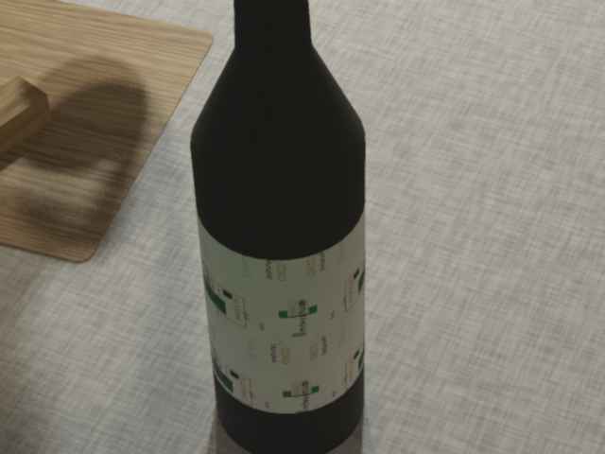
From the lens, the surface at (x=200, y=25) is about 42 inches away.
The scene depth at the surface at (x=271, y=402) is 31 inches.
The camera sees the surface at (x=310, y=213) at a depth of 28 inches.
The actual distance between the surface at (x=78, y=274) and the surface at (x=256, y=394) is close to 7 inches.
As the crow flies, the surface at (x=488, y=278) to the surface at (x=310, y=213) is 9 inches.
